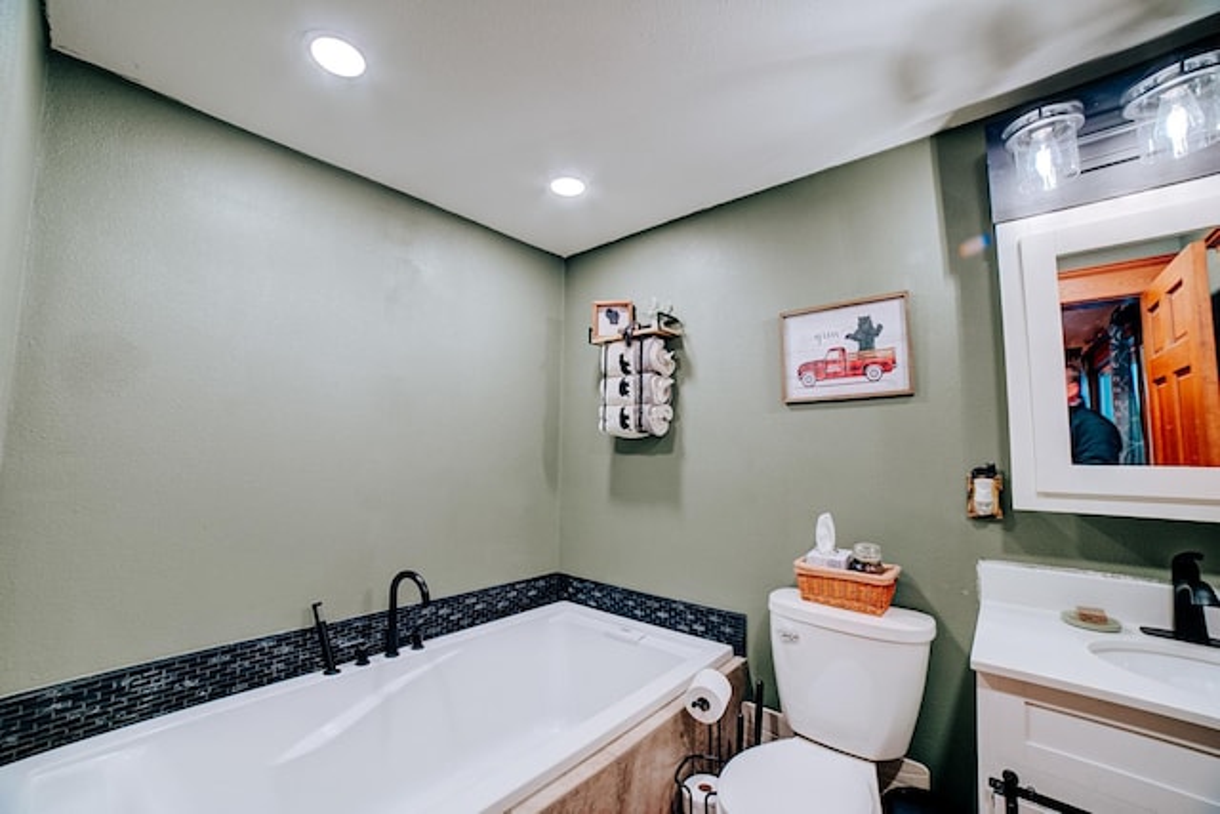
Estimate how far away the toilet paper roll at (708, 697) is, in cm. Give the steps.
Endpoints: (707, 668), (707, 725)
Real span: about 19.1 cm
Span in the image = 725 - 668 = 57 px
Focal length: about 520 px
Depth = focal length * real span / span in the image = 520 * 19.1 / 57 = 174.2 cm
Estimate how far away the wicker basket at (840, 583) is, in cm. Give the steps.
Endpoints: (795, 581), (896, 588)
Real span: about 32.8 cm
Span in the image = sqrt((896 - 795)^2 + (588 - 581)^2) = 101 px
Depth = focal length * real span / span in the image = 520 * 32.8 / 101 = 168.9 cm
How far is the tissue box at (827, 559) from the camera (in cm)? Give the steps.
Endpoints: (804, 556), (850, 559)
Real span: about 15.7 cm
Span in the image = sqrt((850 - 804)^2 + (559 - 556)^2) = 46 px
Depth = focal length * real span / span in the image = 520 * 15.7 / 46 = 177.5 cm
